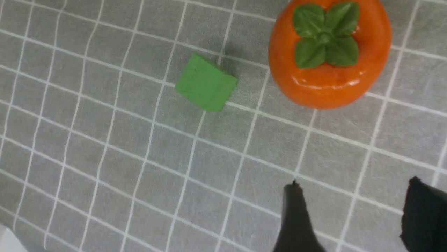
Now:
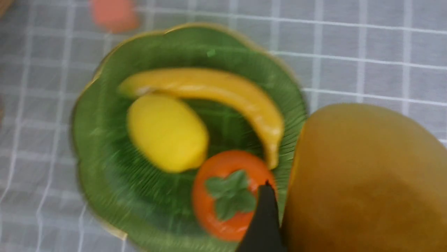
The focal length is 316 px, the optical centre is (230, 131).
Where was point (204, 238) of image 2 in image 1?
out of view
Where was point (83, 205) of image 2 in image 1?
out of view
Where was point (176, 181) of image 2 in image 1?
out of view
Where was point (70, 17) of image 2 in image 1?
out of view
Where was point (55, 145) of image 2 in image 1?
out of view
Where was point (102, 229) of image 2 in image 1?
out of view
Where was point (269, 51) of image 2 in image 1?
out of view
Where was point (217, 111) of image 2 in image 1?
out of view
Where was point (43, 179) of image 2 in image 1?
out of view
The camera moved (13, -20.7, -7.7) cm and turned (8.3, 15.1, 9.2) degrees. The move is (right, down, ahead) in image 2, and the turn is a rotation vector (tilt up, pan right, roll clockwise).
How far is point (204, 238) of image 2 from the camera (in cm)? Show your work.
Match in image 1: out of view, so can't triangulate
Estimated depth ≈ 32.1 cm
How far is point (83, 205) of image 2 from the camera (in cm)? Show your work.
Match in image 1: out of view, so can't triangulate
Estimated depth ≈ 36.5 cm
